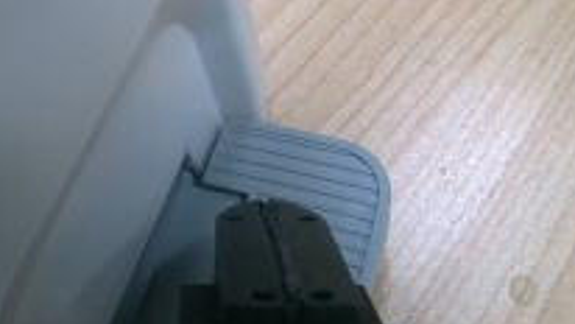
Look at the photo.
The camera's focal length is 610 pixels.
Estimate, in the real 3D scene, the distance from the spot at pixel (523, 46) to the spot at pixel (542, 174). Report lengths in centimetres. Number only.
3.6
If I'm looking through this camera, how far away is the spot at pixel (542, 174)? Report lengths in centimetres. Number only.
14.2
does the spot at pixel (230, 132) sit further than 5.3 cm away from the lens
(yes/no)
yes
